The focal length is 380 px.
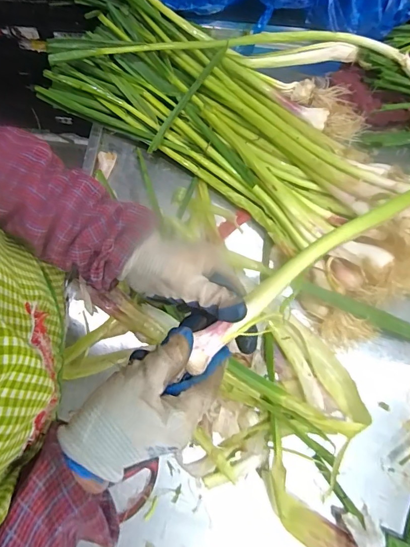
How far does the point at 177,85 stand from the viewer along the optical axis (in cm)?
56.6

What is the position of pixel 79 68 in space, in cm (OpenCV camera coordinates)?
(-20.5, -33.8, 54.4)

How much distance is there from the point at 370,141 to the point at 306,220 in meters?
0.20

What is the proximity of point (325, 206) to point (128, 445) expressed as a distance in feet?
1.35

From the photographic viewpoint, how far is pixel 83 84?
0.54 m

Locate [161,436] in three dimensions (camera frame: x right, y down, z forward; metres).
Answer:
(-0.038, 0.111, 0.322)

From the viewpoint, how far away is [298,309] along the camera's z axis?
1.930 ft

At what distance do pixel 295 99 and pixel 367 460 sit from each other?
50.5 centimetres

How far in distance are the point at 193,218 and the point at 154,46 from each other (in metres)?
0.28

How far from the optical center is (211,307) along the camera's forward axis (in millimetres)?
371

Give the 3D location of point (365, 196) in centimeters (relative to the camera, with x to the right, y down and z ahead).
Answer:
(20.2, -11.3, 54.1)

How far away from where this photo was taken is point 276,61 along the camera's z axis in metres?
0.60

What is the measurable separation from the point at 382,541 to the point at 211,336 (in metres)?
0.34

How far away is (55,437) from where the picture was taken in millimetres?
309

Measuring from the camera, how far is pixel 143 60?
56.7cm

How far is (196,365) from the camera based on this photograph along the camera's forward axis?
357 millimetres

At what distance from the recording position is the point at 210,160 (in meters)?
0.58
